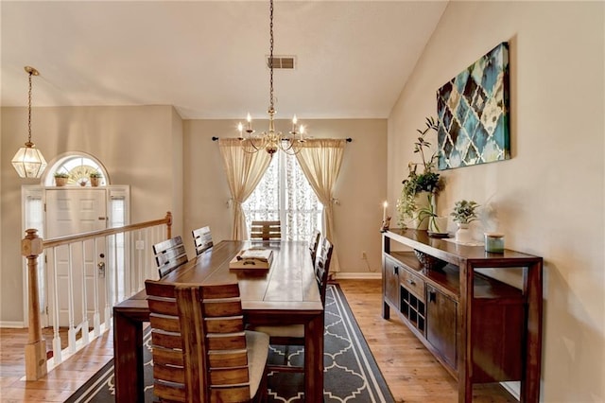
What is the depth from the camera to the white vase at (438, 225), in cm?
282.2
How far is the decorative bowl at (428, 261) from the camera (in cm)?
252.1
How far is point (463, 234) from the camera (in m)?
2.256
